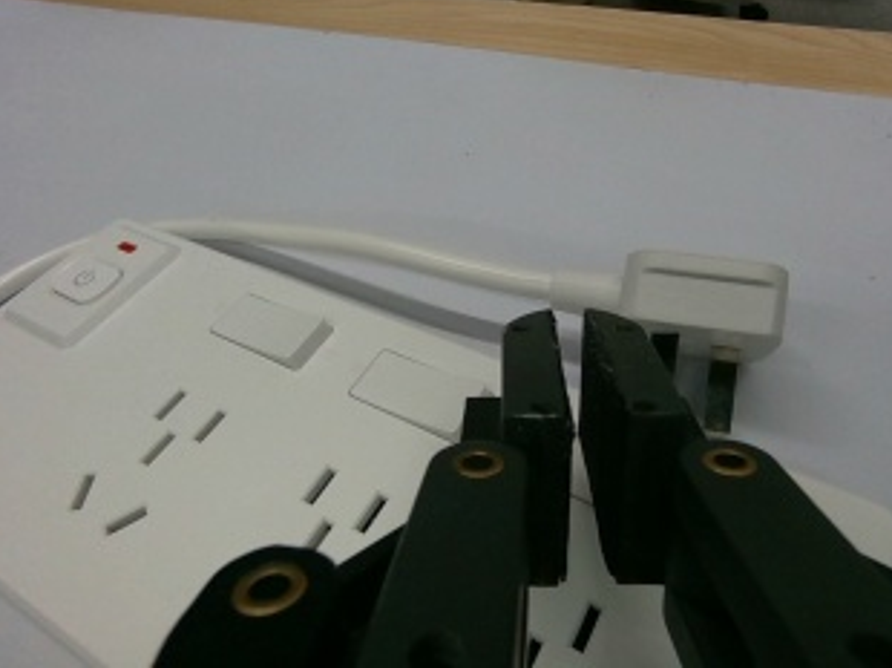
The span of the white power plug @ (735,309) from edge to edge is 2 centimeters.
